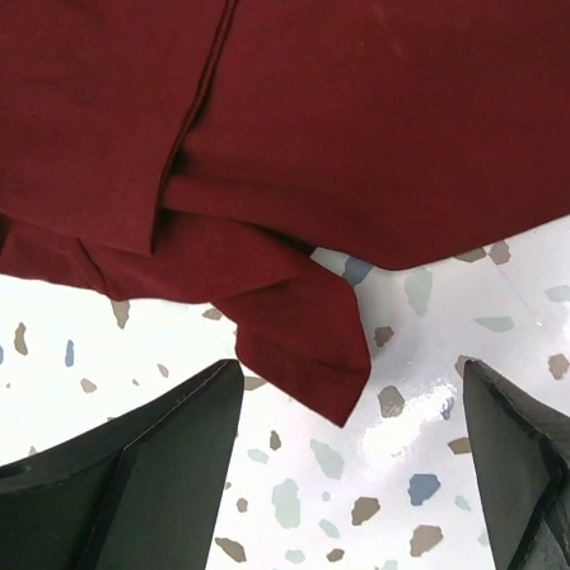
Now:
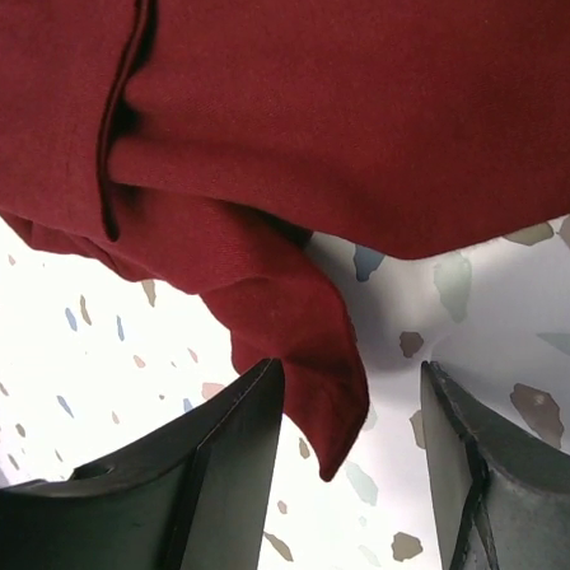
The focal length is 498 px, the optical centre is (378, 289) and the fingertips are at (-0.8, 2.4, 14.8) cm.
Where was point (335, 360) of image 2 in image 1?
[342, 347]
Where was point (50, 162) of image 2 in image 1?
[104, 189]
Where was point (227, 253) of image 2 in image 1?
[252, 266]
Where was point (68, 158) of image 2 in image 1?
[126, 187]
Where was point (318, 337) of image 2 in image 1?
[328, 329]
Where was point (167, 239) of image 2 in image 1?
[192, 256]
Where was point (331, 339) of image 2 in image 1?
[340, 330]
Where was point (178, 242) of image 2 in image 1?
[203, 258]
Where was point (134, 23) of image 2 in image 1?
[196, 94]
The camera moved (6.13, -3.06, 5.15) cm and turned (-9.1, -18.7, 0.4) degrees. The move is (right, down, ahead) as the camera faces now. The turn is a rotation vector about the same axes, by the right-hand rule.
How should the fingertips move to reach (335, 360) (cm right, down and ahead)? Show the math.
Match in image 1: (342, 347)
Lens distortion: small
Without the rotation = (342, 347) rotated by (9.1, 18.7, -0.4) degrees = (508, 267)
Disparity in x = 508 - 335 = 173 px
Pixels from centre = 508 - 378 = 130 px
Depth = (focal length × move right - pixels from centre × move ahead) / disparity = (498 × 6.13 - 130 × 5.15) / 173 = (3052.74 - 669.5) / 173 = 2383.24 / 173 = 13.8 cm
Right of the camera = (x - centre x) × depth / focal length = (335 - 378) × 13.8 / 498 = -1.2 cm
Down from the camera = (y - centre y) × depth / focal length = (360 - 289) × 13.8 / 498 = 2.0 cm
Offset = (right, down, depth) - fingertips = (-1.2, 2.0, 13.8) - (-0.8, 2.4, 14.8) = (-0.4, -0.4, -1.0) cm
If I closed now, would that point be between the fingertips? maybe
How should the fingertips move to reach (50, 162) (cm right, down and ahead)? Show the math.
Match in image 1: (104, 189)
Lens distortion: small
Without the rotation = (104, 189) rotated by (9.1, 18.7, -0.4) degrees = (282, 121)
Disparity in x = 282 - 50 = 232 px
Pixels from centre = 282 - 378 = -96 px
Depth = (focal length × move right - pixels from centre × move ahead) / disparity = (498 × 6.13 - (-96) × 5.15) / 232 = (3052.74 - (-494.4)) / 232 = 3547.14 / 232 = 15.3 cm
Right of the camera ≈ -10.2 cm
Down from the camera ≈ -4.0 cm
Offset = (right, down, depth) - fingertips = (-10.2, -4.0, 15.3) - (-0.8, 2.4, 14.8) = (-9.4, -6.4, 0.5) cm
If I closed now, would that point be between the fingertips? no
